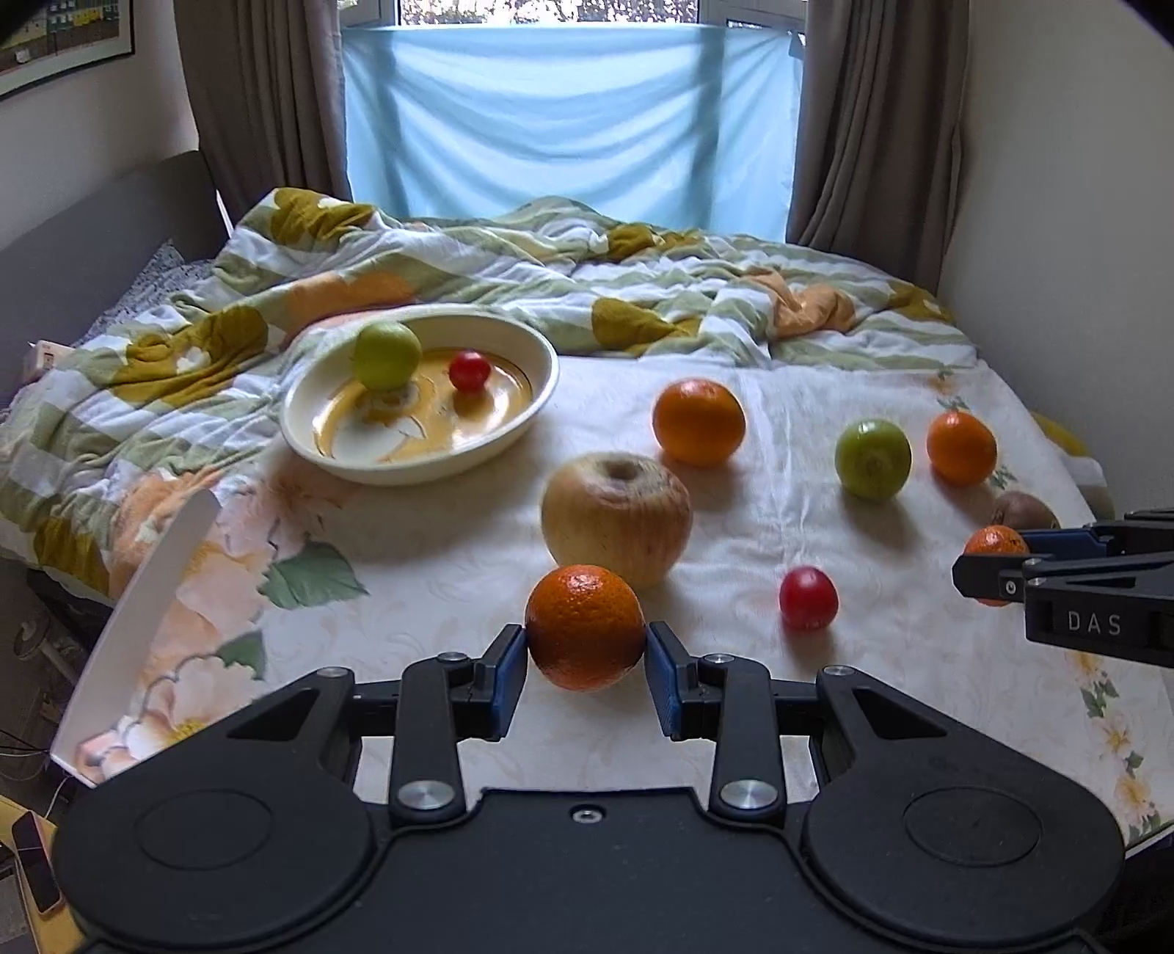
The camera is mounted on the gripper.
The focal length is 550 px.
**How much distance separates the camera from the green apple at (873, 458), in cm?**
29.5 cm.

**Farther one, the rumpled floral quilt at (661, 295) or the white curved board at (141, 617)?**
That's the rumpled floral quilt.

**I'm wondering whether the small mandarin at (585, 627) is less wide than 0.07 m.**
yes

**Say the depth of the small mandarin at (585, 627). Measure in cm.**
The small mandarin at (585, 627) sits about 13.5 cm away.

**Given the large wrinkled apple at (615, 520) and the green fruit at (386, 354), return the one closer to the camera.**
Closer: the large wrinkled apple

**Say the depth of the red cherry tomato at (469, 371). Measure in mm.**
Around 366 mm.

